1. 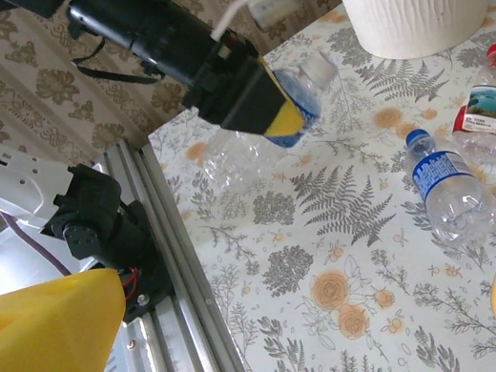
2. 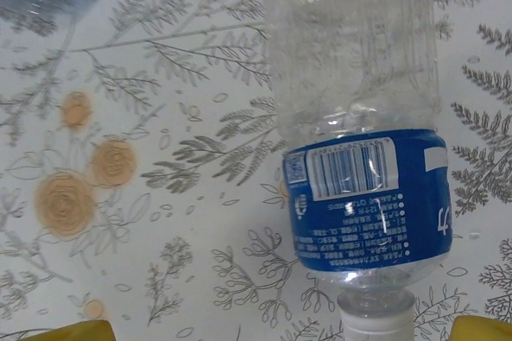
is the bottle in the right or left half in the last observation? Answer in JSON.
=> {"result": "right"}
